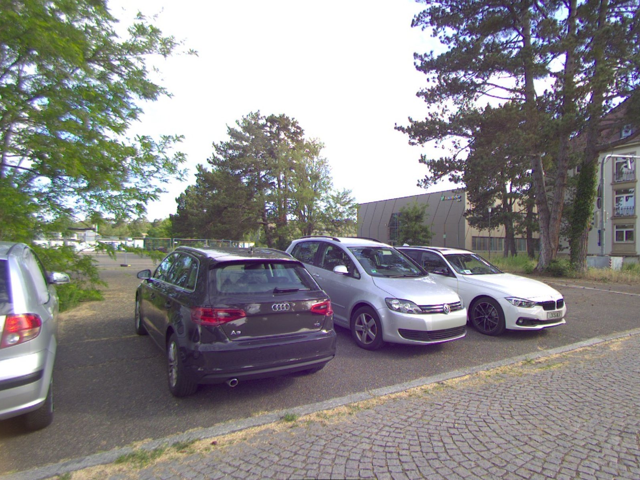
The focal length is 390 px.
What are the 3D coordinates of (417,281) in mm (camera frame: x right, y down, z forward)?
(1461, 603, 5855)

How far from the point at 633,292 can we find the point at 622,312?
4441mm

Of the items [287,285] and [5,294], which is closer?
[5,294]

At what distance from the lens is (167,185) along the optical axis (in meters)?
14.5

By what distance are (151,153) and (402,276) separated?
7.64 meters

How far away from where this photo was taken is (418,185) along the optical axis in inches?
839

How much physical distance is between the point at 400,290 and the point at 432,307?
0.53 metres

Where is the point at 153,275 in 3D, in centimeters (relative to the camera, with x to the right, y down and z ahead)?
(-230, 47, 551)

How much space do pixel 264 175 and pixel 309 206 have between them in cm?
656

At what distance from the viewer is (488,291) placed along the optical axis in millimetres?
6816

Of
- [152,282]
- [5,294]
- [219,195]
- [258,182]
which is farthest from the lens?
[258,182]

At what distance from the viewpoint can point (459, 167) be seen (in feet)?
56.8

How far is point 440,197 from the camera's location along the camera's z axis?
61228mm

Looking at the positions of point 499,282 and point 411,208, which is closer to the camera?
point 499,282

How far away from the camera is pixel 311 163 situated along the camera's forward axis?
48.8m

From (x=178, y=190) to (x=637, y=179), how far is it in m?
67.9

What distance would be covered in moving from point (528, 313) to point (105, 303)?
26.5 ft

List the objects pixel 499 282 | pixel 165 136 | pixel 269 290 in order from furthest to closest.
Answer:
pixel 165 136
pixel 499 282
pixel 269 290

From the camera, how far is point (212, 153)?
165 ft

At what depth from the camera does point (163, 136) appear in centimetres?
906

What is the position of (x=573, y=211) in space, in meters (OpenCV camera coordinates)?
(12.41, -1.33, 18.93)

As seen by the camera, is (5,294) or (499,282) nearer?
(5,294)

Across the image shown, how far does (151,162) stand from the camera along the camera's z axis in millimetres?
10738
